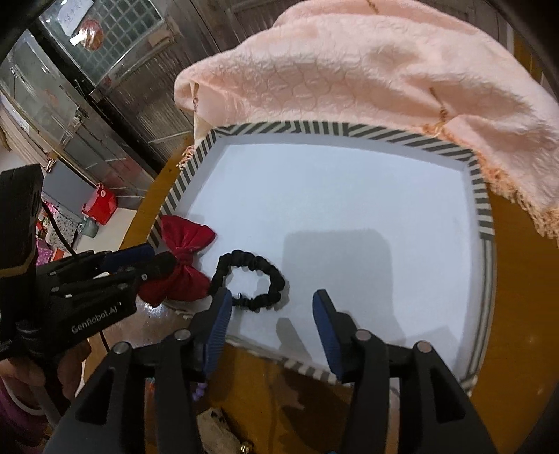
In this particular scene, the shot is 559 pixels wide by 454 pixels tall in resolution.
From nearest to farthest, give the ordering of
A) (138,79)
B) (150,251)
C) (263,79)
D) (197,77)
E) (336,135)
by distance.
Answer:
1. (150,251)
2. (336,135)
3. (263,79)
4. (197,77)
5. (138,79)

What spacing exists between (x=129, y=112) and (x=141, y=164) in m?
0.392

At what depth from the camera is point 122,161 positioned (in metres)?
1.155

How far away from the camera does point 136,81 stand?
1.941ft

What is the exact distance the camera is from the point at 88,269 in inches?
5.44

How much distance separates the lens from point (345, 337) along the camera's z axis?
0.252 ft

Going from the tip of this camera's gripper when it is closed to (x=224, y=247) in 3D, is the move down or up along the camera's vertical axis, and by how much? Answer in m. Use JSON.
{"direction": "up", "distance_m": 0.027}

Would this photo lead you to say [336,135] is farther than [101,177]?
No

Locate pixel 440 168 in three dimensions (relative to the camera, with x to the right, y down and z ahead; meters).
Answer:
(0.188, -0.078, 0.173)

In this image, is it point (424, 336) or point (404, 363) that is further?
point (424, 336)

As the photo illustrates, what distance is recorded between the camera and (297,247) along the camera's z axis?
7.63 inches

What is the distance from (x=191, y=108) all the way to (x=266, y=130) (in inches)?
6.03

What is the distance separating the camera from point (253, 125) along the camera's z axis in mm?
241

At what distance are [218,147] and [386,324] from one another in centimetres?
29.4

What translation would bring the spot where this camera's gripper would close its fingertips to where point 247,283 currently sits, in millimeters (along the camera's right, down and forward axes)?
(-22, 5, 65)

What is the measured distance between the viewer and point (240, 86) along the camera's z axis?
26.9 cm

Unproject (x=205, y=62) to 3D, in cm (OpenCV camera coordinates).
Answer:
(-10.5, -28.6, 24.7)

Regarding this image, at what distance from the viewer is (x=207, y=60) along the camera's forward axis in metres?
0.246

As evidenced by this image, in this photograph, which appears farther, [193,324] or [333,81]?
[333,81]

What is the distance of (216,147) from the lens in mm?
277

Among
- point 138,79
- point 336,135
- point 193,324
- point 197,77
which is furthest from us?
point 138,79

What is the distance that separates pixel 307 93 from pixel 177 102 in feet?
0.738

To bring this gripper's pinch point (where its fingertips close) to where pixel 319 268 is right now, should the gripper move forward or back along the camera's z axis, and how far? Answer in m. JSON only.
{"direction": "forward", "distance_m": 0.050}

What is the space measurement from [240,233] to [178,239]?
2.69 inches

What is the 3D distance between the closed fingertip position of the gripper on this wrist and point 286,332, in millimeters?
56

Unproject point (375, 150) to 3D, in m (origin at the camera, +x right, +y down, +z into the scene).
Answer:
(0.117, -0.099, 0.205)
